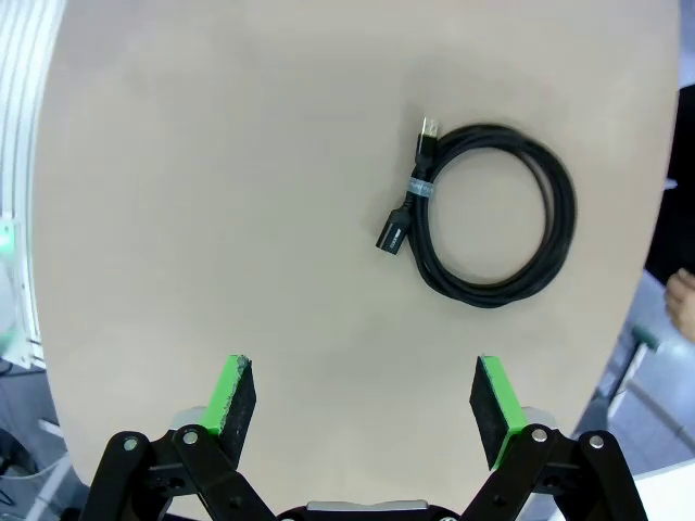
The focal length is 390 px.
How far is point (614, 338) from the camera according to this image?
34.7 cm

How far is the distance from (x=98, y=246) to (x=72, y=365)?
5.46 inches

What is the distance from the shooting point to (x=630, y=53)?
260 mm

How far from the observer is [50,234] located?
0.282 meters

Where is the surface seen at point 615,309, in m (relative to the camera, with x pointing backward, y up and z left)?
(-0.337, -0.042, -0.274)

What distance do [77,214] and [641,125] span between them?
519 millimetres

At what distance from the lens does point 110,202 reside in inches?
10.96

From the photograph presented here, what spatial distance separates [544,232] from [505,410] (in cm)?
24.7

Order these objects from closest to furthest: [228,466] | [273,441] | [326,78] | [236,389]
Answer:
[228,466], [236,389], [326,78], [273,441]

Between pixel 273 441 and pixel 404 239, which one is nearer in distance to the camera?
pixel 404 239

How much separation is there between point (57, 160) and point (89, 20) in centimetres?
12.5

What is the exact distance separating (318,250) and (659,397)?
2.128m

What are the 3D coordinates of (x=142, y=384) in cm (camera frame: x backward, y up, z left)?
(-33.0, -11.1, 19.7)

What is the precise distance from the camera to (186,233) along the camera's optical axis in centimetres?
29.1

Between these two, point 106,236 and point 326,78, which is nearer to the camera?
point 326,78

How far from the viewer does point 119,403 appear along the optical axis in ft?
1.106

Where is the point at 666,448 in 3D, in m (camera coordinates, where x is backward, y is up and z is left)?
(-1.371, -0.921, -1.631)

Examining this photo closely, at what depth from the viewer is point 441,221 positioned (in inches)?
11.81

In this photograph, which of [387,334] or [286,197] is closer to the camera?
[286,197]

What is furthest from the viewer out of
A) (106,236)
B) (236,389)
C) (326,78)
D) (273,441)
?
(273,441)

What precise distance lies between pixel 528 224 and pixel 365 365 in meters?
0.185

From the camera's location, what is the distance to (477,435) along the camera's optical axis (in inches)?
14.60

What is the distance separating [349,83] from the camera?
26.5cm
